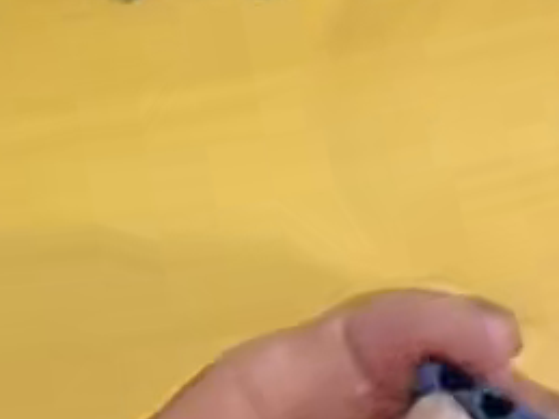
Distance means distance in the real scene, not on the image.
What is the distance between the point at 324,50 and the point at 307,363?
0.150m

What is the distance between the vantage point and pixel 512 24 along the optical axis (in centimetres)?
31.8

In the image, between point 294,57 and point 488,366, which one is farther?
point 294,57

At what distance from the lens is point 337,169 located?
11.73 inches

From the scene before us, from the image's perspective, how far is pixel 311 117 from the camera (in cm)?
30.5

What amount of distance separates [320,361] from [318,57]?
149mm

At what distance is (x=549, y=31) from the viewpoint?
0.316 m

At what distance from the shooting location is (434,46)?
1.032 ft

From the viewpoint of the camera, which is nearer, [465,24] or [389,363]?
[389,363]

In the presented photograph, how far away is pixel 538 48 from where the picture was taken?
31.4cm

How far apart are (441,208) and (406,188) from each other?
0.010 metres

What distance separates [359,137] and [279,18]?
4.1cm

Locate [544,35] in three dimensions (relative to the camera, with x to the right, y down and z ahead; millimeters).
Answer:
(71, -46, 316)

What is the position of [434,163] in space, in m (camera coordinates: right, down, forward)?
(0.039, -0.012, 0.298)

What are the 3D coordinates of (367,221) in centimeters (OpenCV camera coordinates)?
(2.1, 0.3, 29.0)

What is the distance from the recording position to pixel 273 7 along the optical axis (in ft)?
1.043

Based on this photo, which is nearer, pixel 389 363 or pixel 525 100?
pixel 389 363

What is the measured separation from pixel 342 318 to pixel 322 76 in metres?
0.144

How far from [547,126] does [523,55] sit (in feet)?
0.075

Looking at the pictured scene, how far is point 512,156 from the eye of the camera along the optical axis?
0.975ft

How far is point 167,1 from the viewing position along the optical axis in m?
0.321
